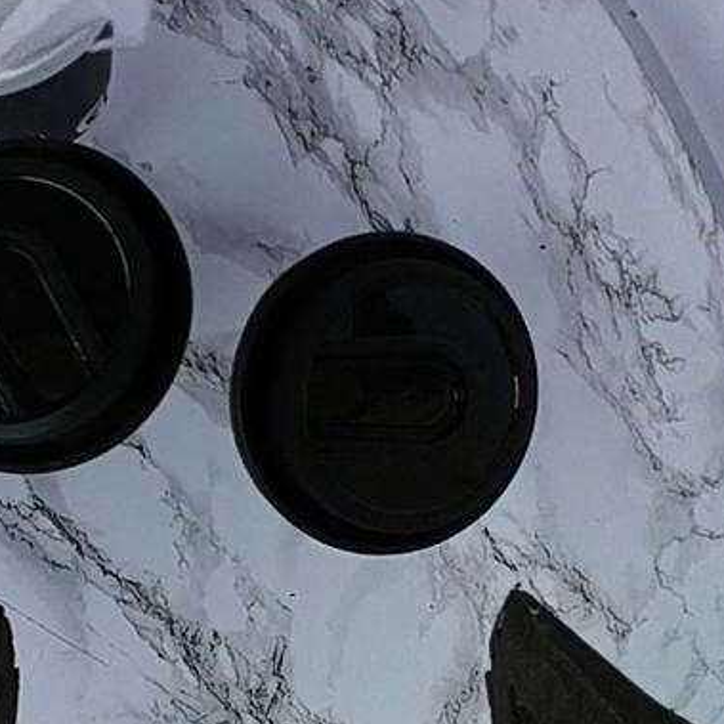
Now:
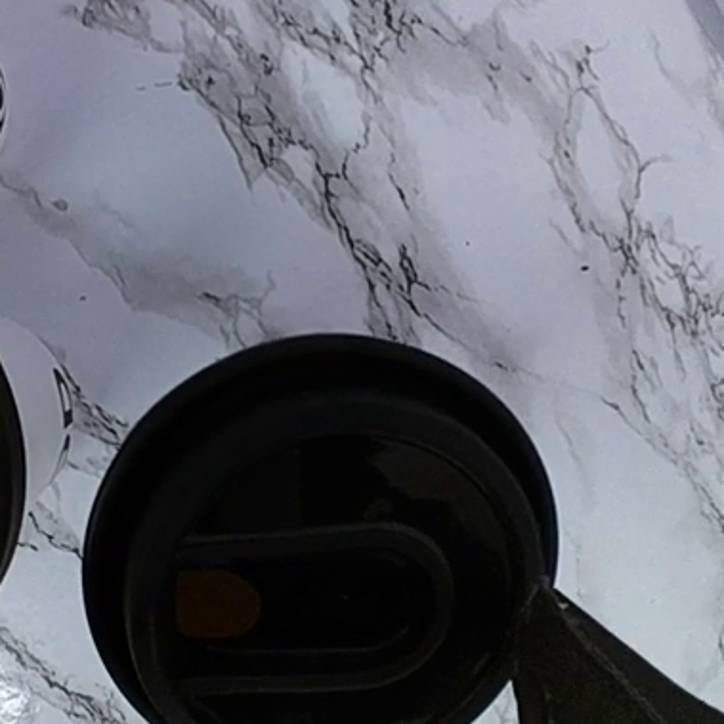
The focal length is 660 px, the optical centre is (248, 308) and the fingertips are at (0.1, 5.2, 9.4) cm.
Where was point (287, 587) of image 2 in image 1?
[380, 382]
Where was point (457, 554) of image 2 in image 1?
[481, 363]
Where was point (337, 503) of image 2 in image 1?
[409, 328]
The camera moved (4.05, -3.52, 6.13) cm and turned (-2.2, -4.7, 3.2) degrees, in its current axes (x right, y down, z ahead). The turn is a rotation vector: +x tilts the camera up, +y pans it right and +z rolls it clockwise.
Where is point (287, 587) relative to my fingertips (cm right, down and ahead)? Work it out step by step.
In image 1: (380, 382)
Lens distortion: significant, but it mostly cancels in the depth
Without the rotation = (380, 382) rotated by (2.2, 4.7, -3.2) degrees = (440, 349)
Disparity in y = 349 - 587 = -238 px
Pixels from centre = 349 - 308 = 41 px
Depth = (focal length * move down - pixels from centre * move ahead) / disparity = (660 * (-3.52) - 41 * 6.13) / (-238) = (-2323.2 - 251.33) / (-238) = -2574.53 / (-238) = 10.8 cm
Right of the camera ≈ 0.7 cm
Down from the camera ≈ 4.9 cm
Offset = (right, down, depth) - fingertips = (0.7, 4.9, 10.8) - (0.1, 5.2, 9.4) = (0.6, -0.3, 1.4) cm
Would the fingertips close on that exact spot? maybe
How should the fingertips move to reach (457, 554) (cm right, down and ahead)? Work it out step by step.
In image 1: (481, 363)
Lens distortion: significant, but it mostly cancels in the depth
Without the rotation = (481, 363) rotated by (2.2, 4.7, -3.2) degrees = (545, 324)
Disparity in y = 324 - 554 = -230 px
Pixels from centre = 324 - 308 = 16 px
Depth = (focal length * move down - pixels from centre * move ahead) / disparity = (660 * (-3.52) - 16 * 6.13) / (-230) = (-2323.2 - 98.08) / (-230) = -2421.28 / (-230) = 10.5 cm
Right of the camera ≈ 3.6 cm
Down from the camera ≈ 4.3 cm
Offset = (right, down, depth) - fingertips = (3.6, 4.3, 10.5) - (0.1, 5.2, 9.4) = (3.5, -0.9, 1.1) cm
Would the fingertips close on that exact spot? maybe
